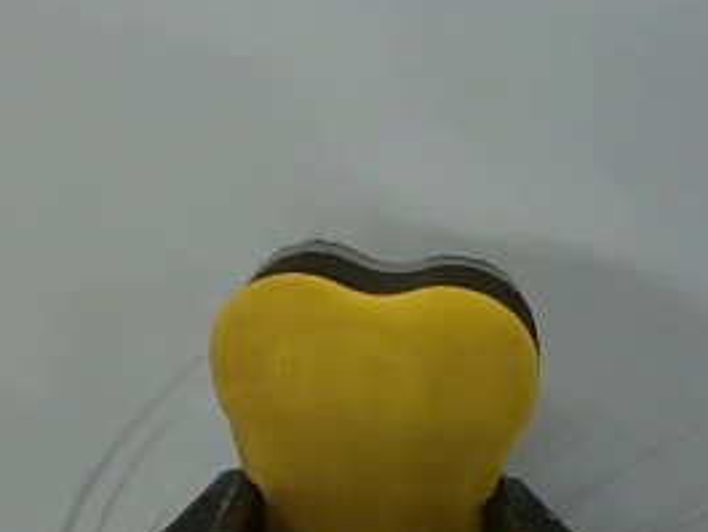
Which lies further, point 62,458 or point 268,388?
point 62,458

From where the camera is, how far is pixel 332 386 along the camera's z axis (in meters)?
0.124

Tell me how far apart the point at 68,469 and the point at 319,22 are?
0.332ft

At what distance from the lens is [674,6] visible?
0.157m

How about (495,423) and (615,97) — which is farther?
(615,97)

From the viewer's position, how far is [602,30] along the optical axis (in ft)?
0.522

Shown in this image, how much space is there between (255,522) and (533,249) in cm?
7.3

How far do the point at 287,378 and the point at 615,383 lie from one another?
8.6 cm

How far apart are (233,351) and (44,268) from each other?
0.068 meters

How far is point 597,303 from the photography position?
0.182 metres

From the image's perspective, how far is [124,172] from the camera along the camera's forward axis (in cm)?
17.1

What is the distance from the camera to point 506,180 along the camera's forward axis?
0.560 ft

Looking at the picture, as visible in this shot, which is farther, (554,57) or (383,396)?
(554,57)

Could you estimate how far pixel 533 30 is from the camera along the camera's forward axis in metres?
0.159

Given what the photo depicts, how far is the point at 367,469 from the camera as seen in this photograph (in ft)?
0.414

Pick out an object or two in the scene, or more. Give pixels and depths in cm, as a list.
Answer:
- board [327, 12]: 15.8 cm
- yellow sponge [370, 487]: 12.7 cm

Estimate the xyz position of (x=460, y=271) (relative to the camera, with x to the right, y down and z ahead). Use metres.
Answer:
(0.013, 0.001, 0.131)

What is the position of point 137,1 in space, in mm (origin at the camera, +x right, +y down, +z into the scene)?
(-31, -38, 157)
